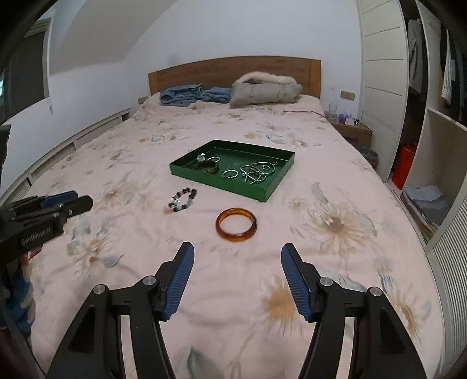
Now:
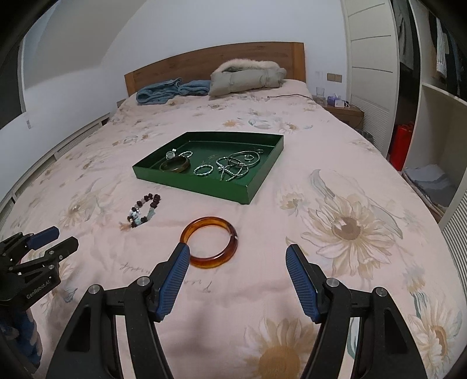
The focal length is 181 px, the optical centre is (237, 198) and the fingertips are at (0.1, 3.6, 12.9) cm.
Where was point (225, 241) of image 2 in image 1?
[248, 225]
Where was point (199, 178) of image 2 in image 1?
[227, 180]
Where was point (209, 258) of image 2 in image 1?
[237, 234]
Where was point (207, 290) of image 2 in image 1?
[235, 255]
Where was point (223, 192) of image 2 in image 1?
[246, 192]
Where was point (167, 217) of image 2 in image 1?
[203, 206]
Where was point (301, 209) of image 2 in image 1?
[302, 209]
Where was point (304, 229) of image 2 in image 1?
[303, 222]
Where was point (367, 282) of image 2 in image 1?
[344, 261]
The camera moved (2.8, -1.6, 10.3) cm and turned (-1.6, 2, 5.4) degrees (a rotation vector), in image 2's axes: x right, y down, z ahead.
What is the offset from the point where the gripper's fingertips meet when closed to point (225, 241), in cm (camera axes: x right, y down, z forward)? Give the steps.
Match in image 1: (248, 225)
Lens distortion: small
Corrected for the turn = (248, 225) rotated by (1.6, -2, -5.4) degrees = (244, 219)
Parallax in y = 219 - 241 = -22 px
Pixels from centre = 219 - 198 = 21 px
Depth = (focal length * move down - pixels from centre * move ahead) / parallax = (181 * (-1.6) - 21 * 10.3) / (-22) = (-289.6 - 216.3) / (-22) = -505.9 / (-22) = 23.0 cm
Right of the camera: about -1.6 cm
Down from the camera: about 5.6 cm
Offset = (right, down, depth) - fingertips = (-1.6, 5.6, 23.0) - (0.1, 3.6, 12.9) = (-1.7, 2.0, 10.1) cm
Would the fingertips close on that exact spot? no
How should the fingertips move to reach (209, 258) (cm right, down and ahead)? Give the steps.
Match in image 1: (237, 234)
Lens distortion: too large to triangulate
Depth by eye: about 19.7 cm
Right of the camera: about -3.2 cm
Down from the camera: about 6.9 cm
Offset = (right, down, depth) - fingertips = (-3.2, 6.9, 19.7) - (0.1, 3.6, 12.9) = (-3.3, 3.3, 6.8) cm
Would the fingertips close on that exact spot? no
